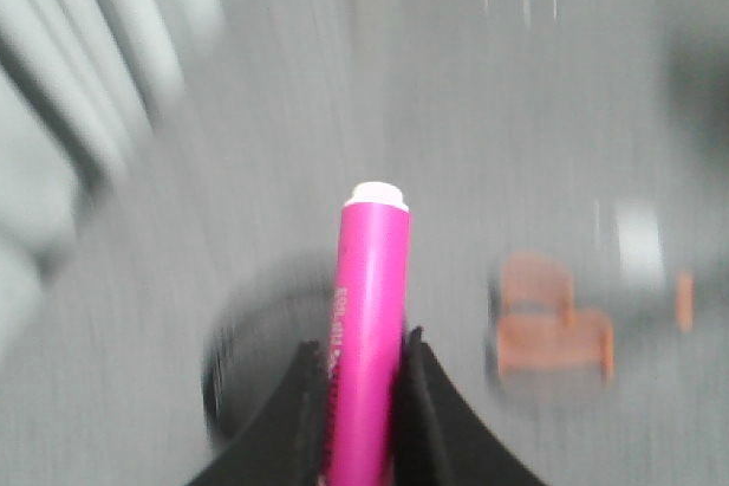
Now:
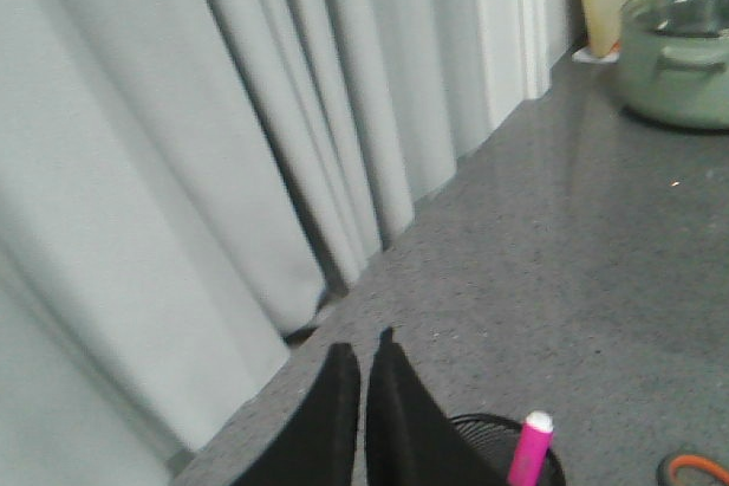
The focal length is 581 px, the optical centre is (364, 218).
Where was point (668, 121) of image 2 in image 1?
out of view
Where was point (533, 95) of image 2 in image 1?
out of view
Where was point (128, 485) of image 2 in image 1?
out of view
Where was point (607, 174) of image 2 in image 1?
[393, 8]
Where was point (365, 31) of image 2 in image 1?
out of view
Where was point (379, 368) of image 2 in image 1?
on the gripper
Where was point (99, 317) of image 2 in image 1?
out of view
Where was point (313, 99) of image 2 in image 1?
out of view
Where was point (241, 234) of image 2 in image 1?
out of view
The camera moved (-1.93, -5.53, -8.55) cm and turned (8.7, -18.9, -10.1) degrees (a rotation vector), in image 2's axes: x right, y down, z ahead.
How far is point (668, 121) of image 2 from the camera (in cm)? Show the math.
In image 1: out of view, so can't triangulate
Estimated depth ≈ 76.5 cm
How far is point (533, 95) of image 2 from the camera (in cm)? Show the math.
In image 1: out of view, so can't triangulate
Estimated depth ≈ 93.6 cm
